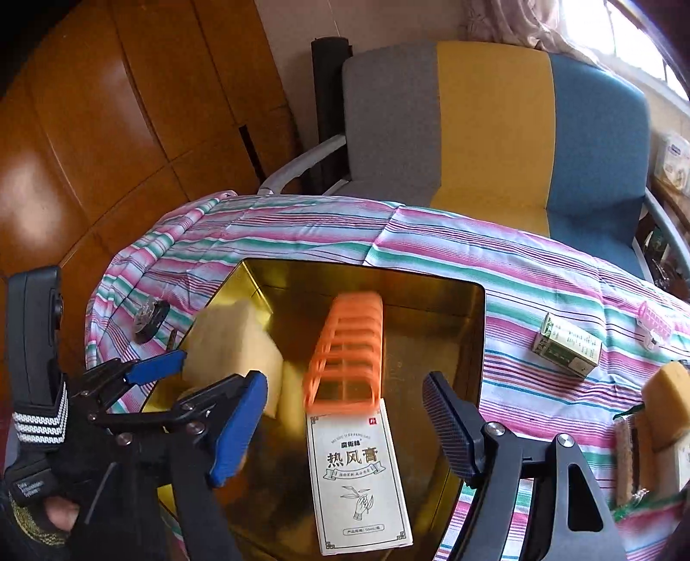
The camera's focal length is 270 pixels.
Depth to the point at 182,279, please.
42.1cm

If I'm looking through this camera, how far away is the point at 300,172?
75.6cm

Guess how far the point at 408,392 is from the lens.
21.1cm

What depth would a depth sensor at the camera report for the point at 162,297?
40.5cm

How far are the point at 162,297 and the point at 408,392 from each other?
44.2cm

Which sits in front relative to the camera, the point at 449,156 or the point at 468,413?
the point at 468,413

